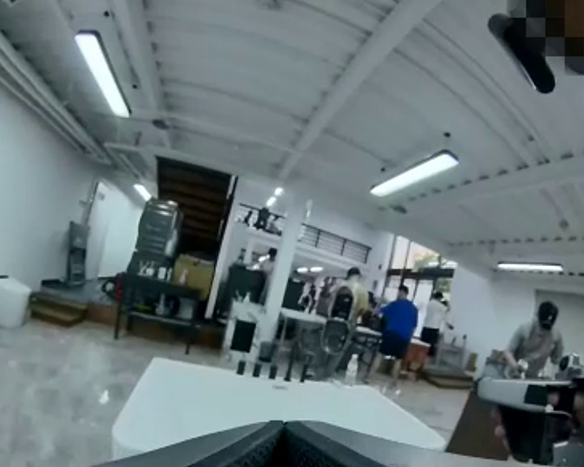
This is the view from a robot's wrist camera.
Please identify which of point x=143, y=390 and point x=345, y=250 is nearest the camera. point x=143, y=390
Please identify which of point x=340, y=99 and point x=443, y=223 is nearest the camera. point x=340, y=99
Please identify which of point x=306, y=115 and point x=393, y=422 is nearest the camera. point x=393, y=422
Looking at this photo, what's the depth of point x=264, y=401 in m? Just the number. 0.95
